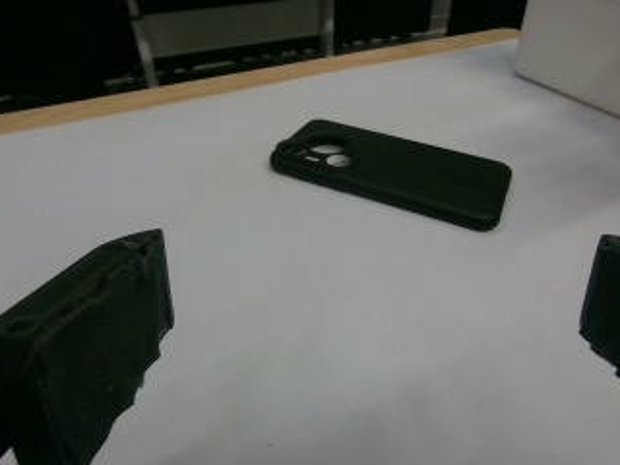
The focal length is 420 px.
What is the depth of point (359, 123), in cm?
36.9
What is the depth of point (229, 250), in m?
0.242
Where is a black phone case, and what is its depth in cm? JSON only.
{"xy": [429, 179], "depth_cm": 28.8}
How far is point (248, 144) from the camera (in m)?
0.336
